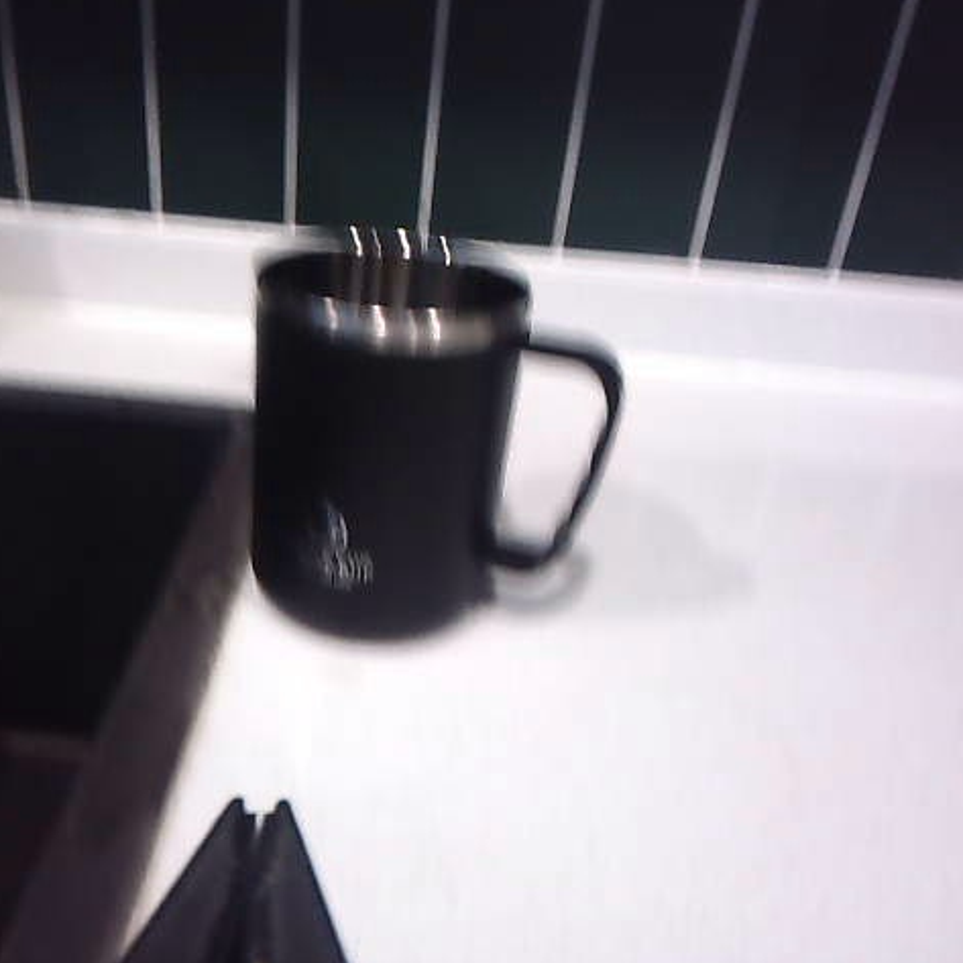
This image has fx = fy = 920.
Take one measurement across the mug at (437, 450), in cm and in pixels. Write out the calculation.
Physical size ≈ 13.2 cm
Edge pixels: (435, 627), (441, 240)
Apparent size = √((441 - 435)² + (627 - 240)²) = 387 px
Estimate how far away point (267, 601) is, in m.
0.318
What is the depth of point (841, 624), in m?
0.329
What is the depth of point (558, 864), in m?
0.232
